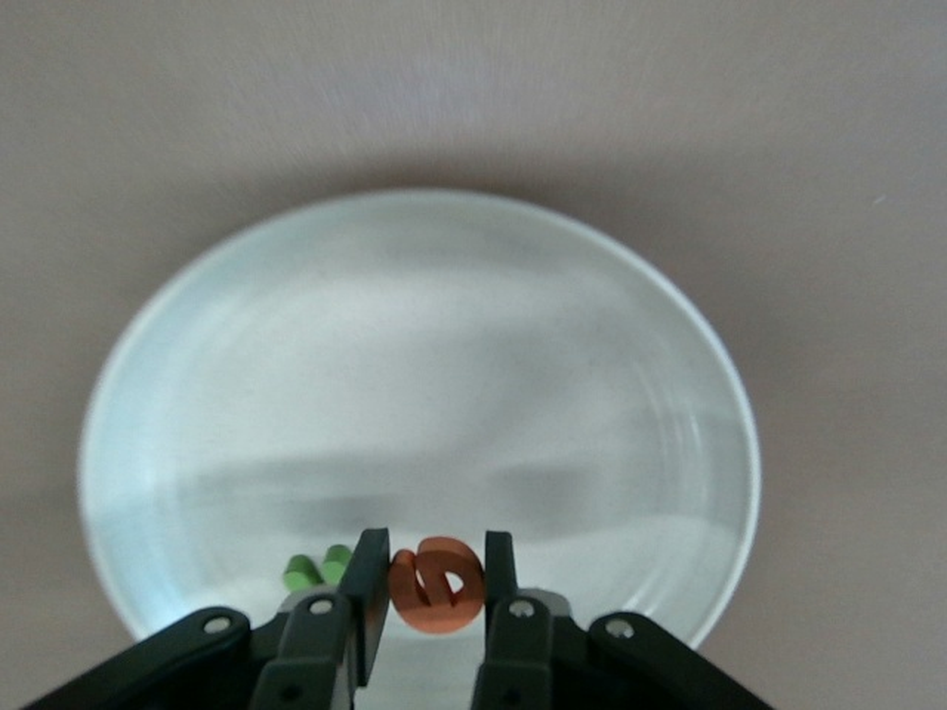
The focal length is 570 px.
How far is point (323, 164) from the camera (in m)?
0.161
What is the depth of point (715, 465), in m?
0.178
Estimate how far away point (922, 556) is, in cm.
21.2
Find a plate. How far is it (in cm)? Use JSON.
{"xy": [422, 363], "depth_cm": 17.6}
